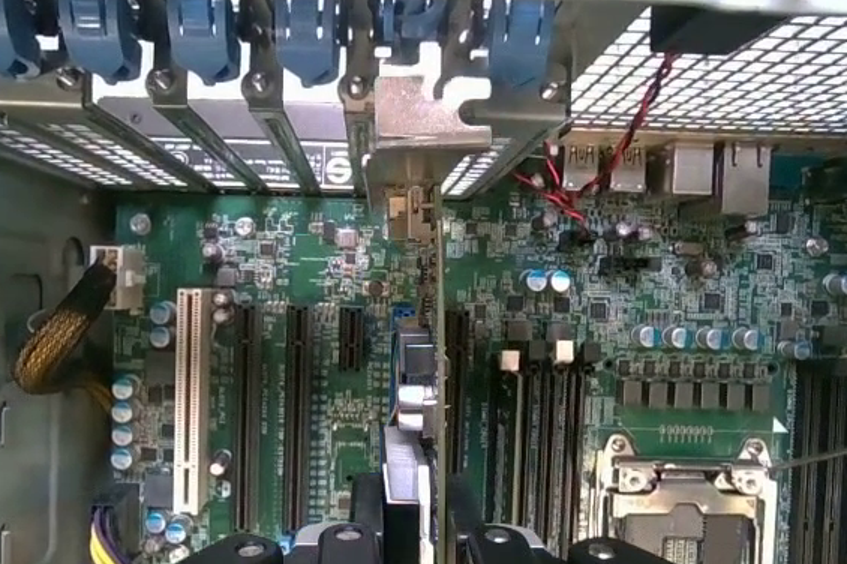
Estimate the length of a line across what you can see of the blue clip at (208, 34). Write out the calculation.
Physical span ≈ 1.2 cm
Opposite edges: (171, 39), (232, 32)
Span in the image = √((232 - 171)² + (39 - 32)²) = 61 px
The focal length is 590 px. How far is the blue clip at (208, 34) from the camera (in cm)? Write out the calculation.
Depth = focal length · physical span / span in the image = 590 · 1.2 / 61 = 11.6 cm
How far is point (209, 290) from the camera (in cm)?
22.5
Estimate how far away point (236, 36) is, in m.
0.117
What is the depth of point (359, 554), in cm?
10.6
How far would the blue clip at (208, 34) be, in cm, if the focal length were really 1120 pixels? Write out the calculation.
Depth = focal length · physical span / span in the image = 1120 · 1.2 / 61 = 22.0 cm
